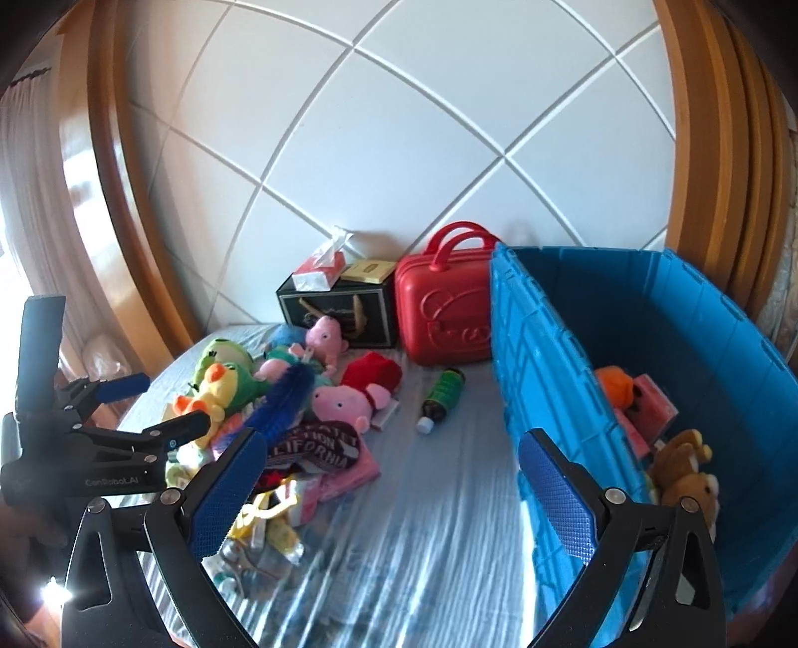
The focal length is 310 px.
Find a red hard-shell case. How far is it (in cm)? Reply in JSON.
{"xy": [442, 284], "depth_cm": 56.6}
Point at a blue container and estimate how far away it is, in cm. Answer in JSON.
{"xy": [572, 311], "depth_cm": 53.0}
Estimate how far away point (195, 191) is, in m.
0.70
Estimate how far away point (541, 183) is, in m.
0.58
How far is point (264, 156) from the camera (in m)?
0.63
